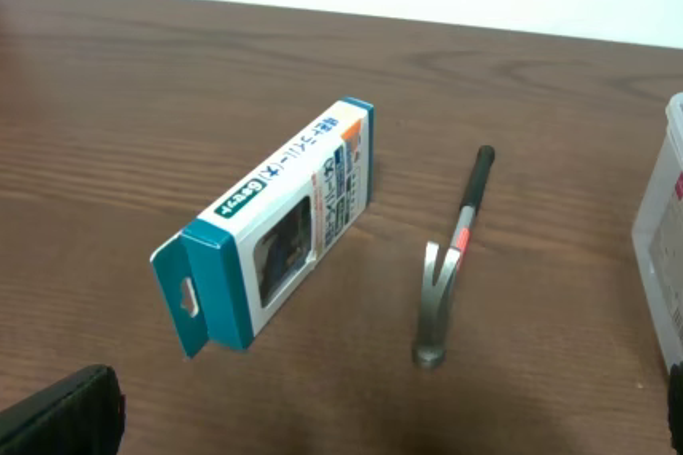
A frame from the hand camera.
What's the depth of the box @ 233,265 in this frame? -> It's roughly 226 millimetres from the lens.
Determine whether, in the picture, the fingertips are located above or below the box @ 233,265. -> In the picture, the fingertips are below the box @ 233,265.
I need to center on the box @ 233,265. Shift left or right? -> Easy: left.
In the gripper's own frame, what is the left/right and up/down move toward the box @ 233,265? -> It's 77 millimetres to the left and 51 millimetres down.
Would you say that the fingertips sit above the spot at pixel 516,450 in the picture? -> Yes.
